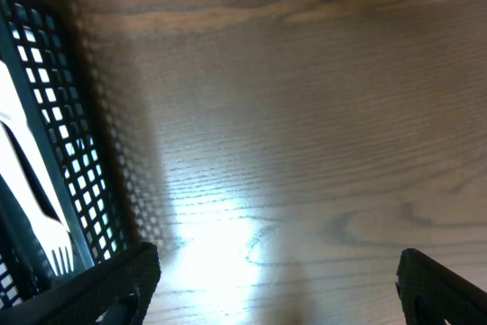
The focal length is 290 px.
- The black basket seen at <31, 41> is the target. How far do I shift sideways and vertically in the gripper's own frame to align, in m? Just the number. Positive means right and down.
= -0.148, -0.064
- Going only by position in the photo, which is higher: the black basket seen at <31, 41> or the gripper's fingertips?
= the black basket seen at <31, 41>
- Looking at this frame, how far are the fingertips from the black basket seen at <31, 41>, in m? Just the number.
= 0.198
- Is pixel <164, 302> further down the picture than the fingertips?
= yes
